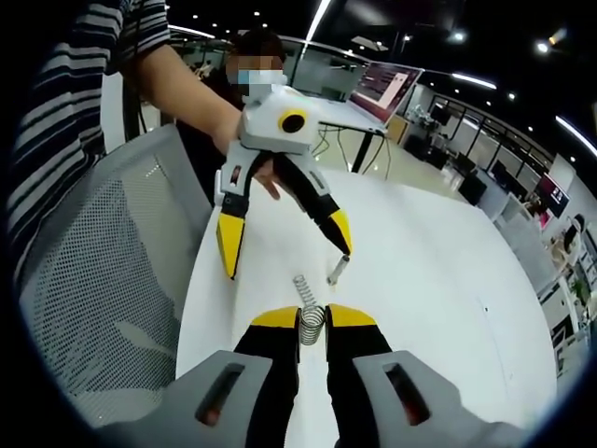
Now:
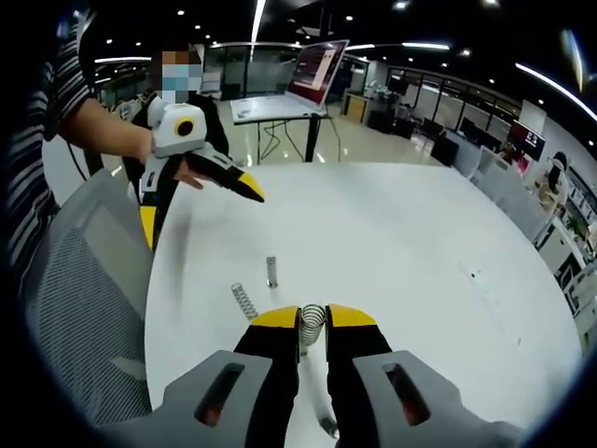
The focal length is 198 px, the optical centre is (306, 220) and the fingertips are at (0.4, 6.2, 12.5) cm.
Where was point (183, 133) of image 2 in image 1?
[287, 128]
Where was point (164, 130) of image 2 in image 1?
[264, 115]
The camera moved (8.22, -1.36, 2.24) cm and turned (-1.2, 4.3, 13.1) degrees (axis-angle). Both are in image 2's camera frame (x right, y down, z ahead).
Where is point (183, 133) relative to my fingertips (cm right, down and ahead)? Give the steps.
In image 1: (287, 128)
Lens distortion: too large to triangulate
Estimated depth ≈ 19.3 cm
Right of the camera ≈ -15.2 cm
Down from the camera ≈ -10.8 cm
From the fingertips = (right, down, depth) - fingertips = (-15.2, -10.8, 19.3) - (0.4, 6.2, 12.5) = (-15.6, -17.0, 6.8) cm
Would the fingertips close on that exact spot? no
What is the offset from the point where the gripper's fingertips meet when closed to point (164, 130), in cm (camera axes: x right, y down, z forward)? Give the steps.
In image 1: (264, 115)
Lens distortion: too large to triangulate
Estimated depth ≈ 17.4 cm
Right of the camera ≈ -17.0 cm
Down from the camera ≈ -10.9 cm
From the fingertips = (right, down, depth) - fingertips = (-17.0, -10.9, 17.4) - (0.4, 6.2, 12.5) = (-17.4, -17.1, 4.9) cm
Would the fingertips close on that exact spot? no
